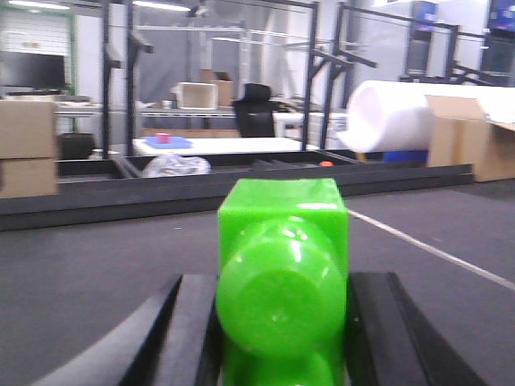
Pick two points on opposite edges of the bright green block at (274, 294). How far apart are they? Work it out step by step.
True size: about 2.9 cm
Edges: (217, 294), (345, 294)
Apparent size = 345 - 217 = 128 px
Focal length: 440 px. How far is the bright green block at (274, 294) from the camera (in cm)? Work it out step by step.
Depth = focal length * true size / apparent size = 440 * 2.9 / 128 = 10.0 cm
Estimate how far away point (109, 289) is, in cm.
76.6
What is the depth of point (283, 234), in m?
0.10
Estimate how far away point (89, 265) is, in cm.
86.0
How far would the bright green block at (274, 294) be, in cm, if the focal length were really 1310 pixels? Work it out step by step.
Depth = focal length * true size / apparent size = 1310 * 2.9 / 128 = 29.7 cm
